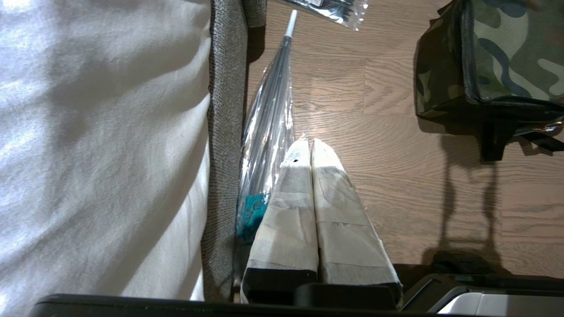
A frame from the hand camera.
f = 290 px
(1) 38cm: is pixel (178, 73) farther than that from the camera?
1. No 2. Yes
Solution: 1
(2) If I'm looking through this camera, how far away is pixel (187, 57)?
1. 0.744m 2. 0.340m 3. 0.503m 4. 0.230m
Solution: 4
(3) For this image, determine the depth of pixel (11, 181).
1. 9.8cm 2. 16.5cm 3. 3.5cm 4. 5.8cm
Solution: 1
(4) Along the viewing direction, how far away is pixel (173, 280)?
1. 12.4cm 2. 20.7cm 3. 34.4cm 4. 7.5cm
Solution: 2
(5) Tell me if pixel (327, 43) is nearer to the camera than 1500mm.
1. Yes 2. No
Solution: 1
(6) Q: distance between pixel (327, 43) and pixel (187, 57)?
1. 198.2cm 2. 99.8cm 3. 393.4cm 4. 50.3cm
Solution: 4
